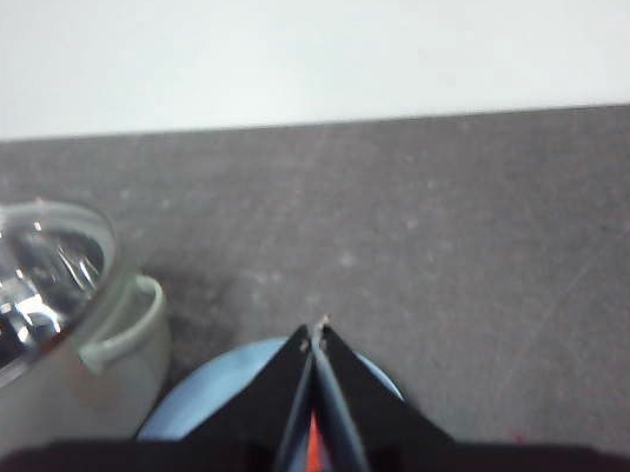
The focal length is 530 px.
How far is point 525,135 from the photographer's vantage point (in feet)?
2.254

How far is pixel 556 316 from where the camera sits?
44.5cm

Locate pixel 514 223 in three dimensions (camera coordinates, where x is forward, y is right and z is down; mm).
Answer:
(550, 206, -13)

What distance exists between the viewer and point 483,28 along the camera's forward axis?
0.701m

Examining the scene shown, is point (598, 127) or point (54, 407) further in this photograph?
point (598, 127)

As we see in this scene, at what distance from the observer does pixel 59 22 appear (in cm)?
81.6

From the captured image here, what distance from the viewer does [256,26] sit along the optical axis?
0.760 meters

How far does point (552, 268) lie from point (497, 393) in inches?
5.96

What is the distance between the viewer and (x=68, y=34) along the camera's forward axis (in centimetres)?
82.4

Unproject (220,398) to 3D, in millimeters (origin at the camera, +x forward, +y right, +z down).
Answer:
(425, -75, 130)

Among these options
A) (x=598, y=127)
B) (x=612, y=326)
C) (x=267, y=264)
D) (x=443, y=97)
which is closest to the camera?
(x=612, y=326)

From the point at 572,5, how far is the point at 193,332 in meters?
0.597

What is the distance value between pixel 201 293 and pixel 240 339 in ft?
0.278

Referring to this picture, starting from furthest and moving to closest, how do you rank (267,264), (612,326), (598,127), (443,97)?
1. (443,97)
2. (598,127)
3. (267,264)
4. (612,326)

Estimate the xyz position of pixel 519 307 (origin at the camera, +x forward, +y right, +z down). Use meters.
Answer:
(0.459, 0.177, 0.062)

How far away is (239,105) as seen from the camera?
2.765 ft

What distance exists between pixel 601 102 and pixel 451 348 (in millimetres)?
486

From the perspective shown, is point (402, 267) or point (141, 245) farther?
point (141, 245)

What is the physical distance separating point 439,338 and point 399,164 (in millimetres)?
297

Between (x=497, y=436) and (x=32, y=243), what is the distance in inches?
15.90

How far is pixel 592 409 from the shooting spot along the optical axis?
1.229ft

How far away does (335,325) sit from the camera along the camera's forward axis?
1.565 feet

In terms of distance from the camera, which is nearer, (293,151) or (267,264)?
(267,264)
